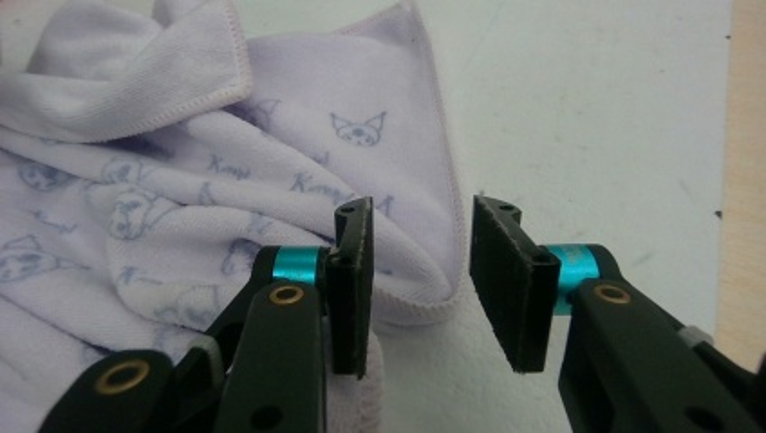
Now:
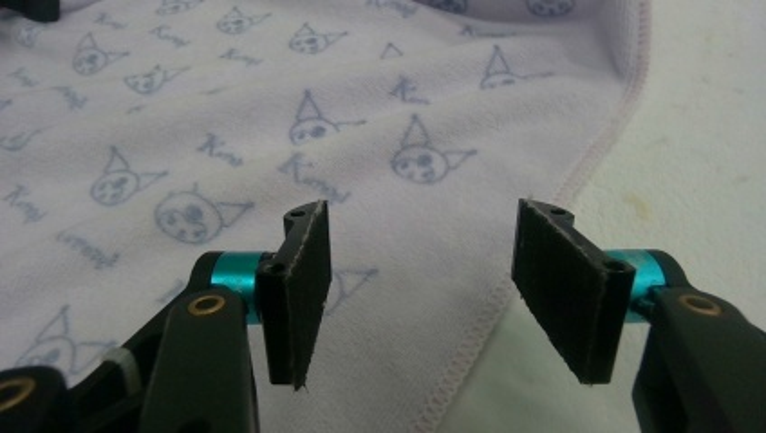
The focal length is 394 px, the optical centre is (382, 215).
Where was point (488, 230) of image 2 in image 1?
hidden
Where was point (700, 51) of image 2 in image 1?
[555, 109]
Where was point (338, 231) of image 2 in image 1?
hidden
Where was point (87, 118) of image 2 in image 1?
out of view
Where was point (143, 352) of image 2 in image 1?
on the gripper
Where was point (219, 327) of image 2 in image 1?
on the gripper
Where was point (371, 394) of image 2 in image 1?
out of view
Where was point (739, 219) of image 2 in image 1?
hidden
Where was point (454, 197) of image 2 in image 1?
hidden
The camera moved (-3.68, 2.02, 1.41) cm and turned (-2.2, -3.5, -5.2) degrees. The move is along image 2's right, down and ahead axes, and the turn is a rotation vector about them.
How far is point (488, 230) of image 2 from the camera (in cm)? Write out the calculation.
Match in image 1: hidden, so can't triangulate
Estimated depth ≈ 12.4 cm
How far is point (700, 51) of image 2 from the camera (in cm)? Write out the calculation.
Match in image 1: (555, 109)
Lens distortion: small
Corrected for the turn = (555, 109) rotated by (2.2, 3.5, 5.2) degrees = (597, 107)
Parallax in x = 597 - 700 = -103 px
Pixels from centre = 597 - 382 = 215 px
Depth = (focal length × move right - pixels from centre × move ahead) / parallax = (394 × (-3.68) - 215 × 1.41) / (-103) = (-1449.92 - 303.15) / (-103) = -1753.07 / (-103) = 17.0 cm
